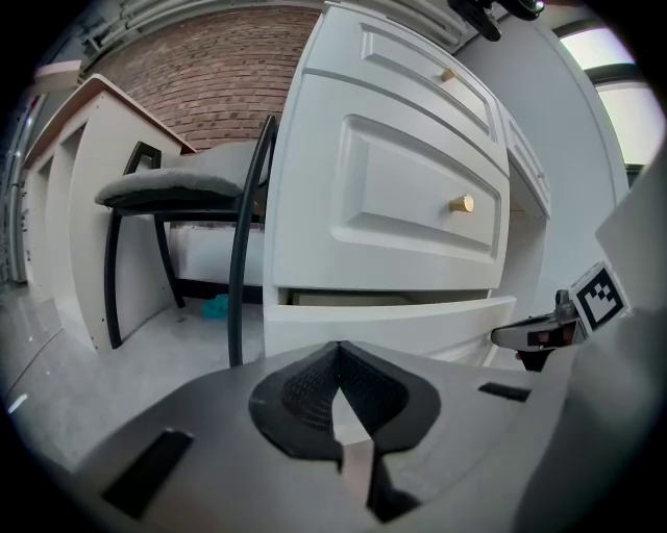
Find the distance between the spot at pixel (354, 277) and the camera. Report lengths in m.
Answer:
Its depth is about 0.14 m.
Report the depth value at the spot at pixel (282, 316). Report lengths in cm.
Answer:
Looks like 11 cm.
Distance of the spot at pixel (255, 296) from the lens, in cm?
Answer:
70 cm from the camera.
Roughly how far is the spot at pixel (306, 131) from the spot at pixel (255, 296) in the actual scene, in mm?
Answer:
I get 731 mm.
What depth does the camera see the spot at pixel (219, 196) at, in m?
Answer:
0.23 m or so.
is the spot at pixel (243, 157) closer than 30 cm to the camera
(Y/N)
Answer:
N
